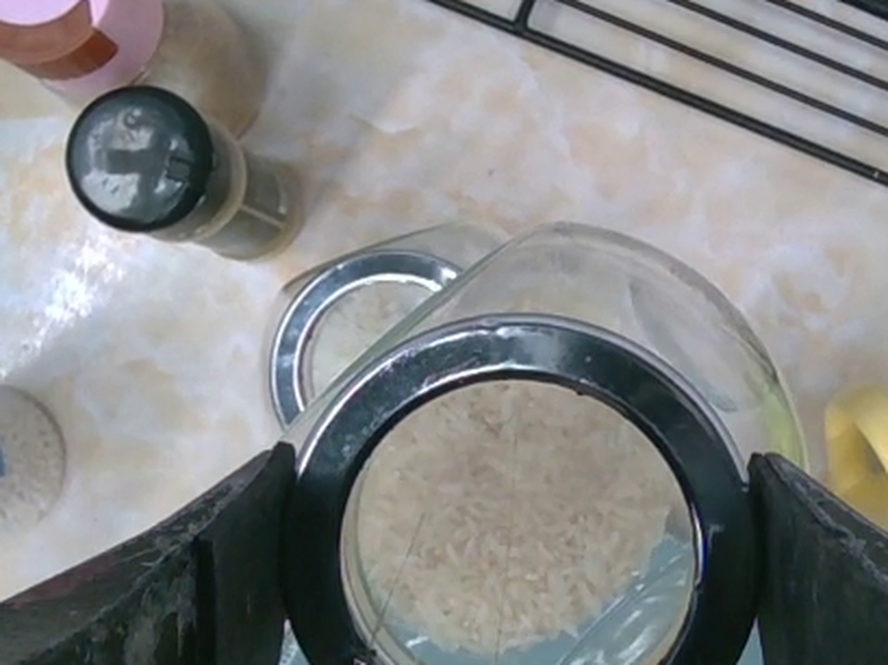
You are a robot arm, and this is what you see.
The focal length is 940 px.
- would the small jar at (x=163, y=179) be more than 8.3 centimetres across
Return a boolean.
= false
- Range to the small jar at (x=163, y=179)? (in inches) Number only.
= 10.1
